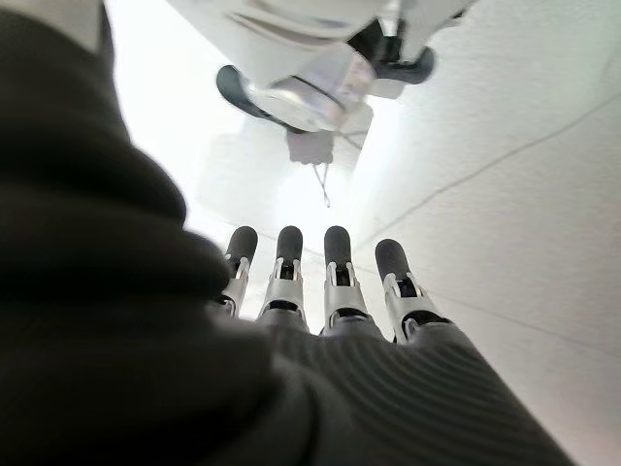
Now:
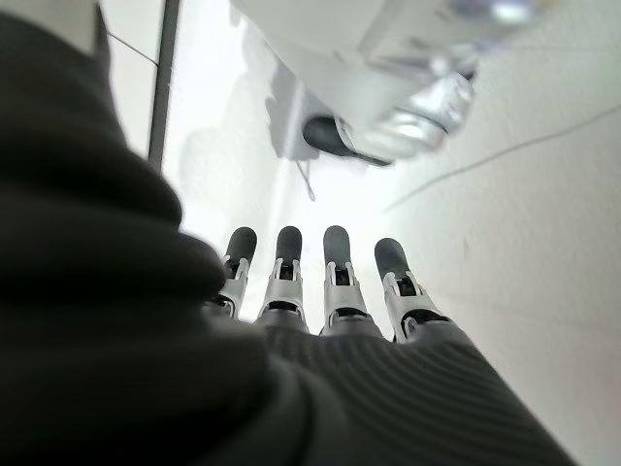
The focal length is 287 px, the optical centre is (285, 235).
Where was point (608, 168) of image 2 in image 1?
[519, 159]
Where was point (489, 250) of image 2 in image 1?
[394, 233]
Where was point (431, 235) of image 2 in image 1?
[340, 212]
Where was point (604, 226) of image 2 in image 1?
[509, 219]
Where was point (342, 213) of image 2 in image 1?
[255, 181]
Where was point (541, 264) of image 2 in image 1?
[443, 251]
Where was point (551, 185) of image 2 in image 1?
[459, 172]
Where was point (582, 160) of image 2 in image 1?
[493, 149]
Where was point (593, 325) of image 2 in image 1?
[491, 319]
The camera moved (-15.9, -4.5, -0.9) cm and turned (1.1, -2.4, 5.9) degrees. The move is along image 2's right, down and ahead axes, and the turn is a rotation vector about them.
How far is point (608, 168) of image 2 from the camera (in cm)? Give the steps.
Same point in image 1: (519, 159)
Lens distortion: too large to triangulate
Depth by eye ≈ 48.7 cm
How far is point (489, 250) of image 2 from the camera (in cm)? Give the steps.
Same point in image 1: (394, 233)
Lens distortion: small
Without the rotation = (394, 233) rotated by (-1.1, 2.4, -5.9) degrees = (407, 227)
Disparity in x = 407 − 489 = -82 px
Pixels from centre = 407 − 285 = 122 px
Depth = (focal length × move right − pixels from centre × move ahead) / disparity = (287 × (-15.9) − 122 × (-0.9)) / (-82) = (-4563.3 − (-109.8)) / (-82) = -4453.5 / (-82) = 54.3 cm
